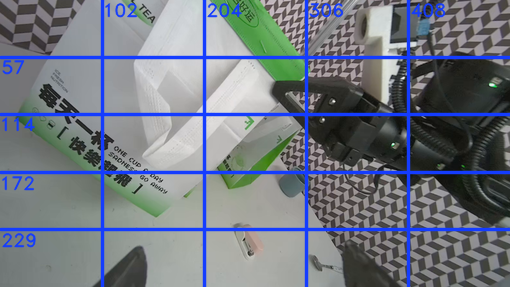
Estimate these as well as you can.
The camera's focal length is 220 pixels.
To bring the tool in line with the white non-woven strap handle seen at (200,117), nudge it left.
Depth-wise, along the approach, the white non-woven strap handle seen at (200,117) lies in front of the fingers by 5 inches.
